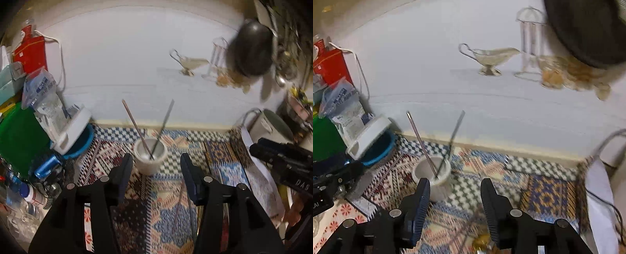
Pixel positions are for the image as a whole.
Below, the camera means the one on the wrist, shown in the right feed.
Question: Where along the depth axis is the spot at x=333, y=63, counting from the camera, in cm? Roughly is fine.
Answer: 39

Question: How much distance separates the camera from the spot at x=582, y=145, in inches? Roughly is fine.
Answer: 15

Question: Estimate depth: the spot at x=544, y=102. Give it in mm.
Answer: 349

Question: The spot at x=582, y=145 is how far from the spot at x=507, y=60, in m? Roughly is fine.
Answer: 0.31

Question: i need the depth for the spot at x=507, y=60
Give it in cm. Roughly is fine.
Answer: 32

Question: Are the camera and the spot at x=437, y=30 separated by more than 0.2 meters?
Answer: Yes.

